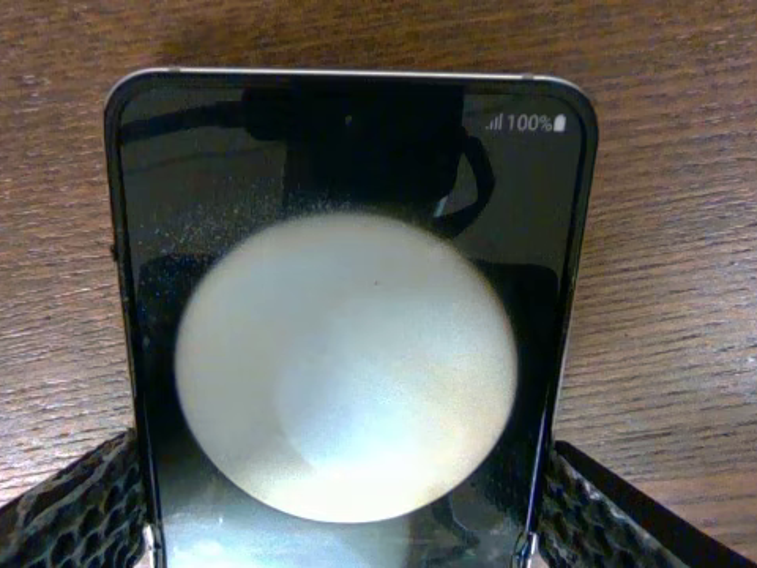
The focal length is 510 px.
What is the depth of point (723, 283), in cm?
8.8
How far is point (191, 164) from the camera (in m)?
0.078
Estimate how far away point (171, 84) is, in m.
0.075
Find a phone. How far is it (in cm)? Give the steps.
Location: (451, 152)
Endpoints: (125, 317), (567, 320)
Size in pixels = sqrt((567 - 125)**2 + (320 - 317)**2) = 442 px
True size ~ 7.5 cm
Depth = focal length * true size / size in pixels = 510 * 7.5 / 442 = 8.7 cm
